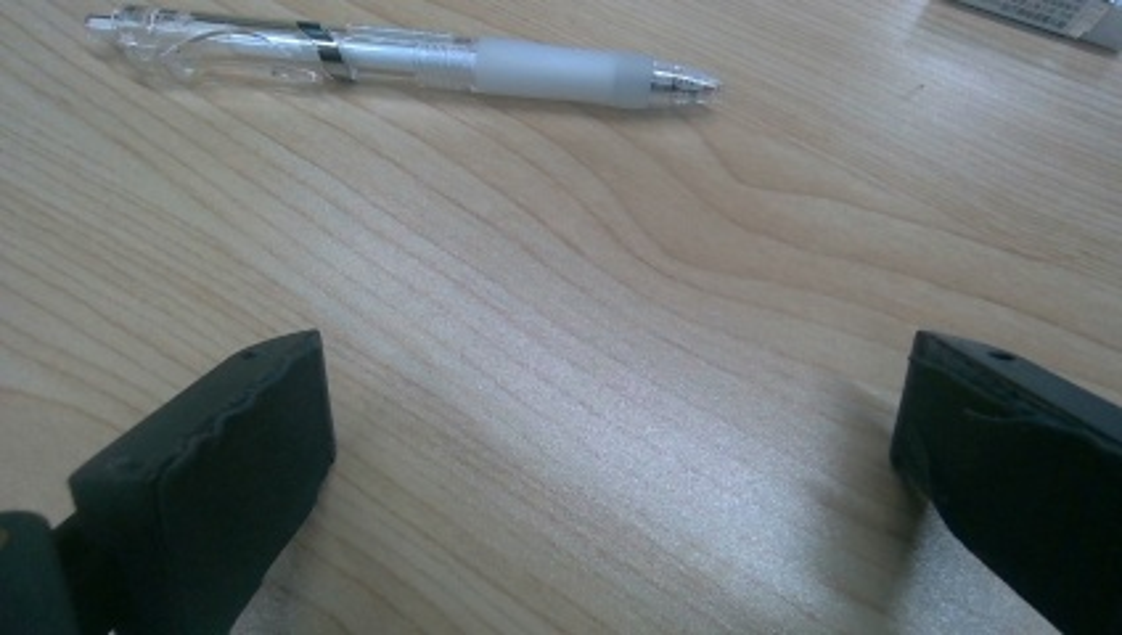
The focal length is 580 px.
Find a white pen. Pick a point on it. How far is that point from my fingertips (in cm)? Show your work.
Where the fingertips would meet: at (605, 350), depth ≈ 11.2 cm
White pen: at (183, 46), depth ≈ 13.2 cm
Ahead = object depth − fingertip depth = 13.2 − 11.2 = 2.0 cm
Right of the fingertips ≈ -9.6 cm
Down from the fingertips ≈ -6.9 cm
Straight-line distance = √(ahead² + right² + down²) = √(2.0² + (-9.6)² + (-6.9)²) = 12.0 cm
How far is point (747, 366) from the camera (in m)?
0.104
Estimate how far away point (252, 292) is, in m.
0.111
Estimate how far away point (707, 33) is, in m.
0.143
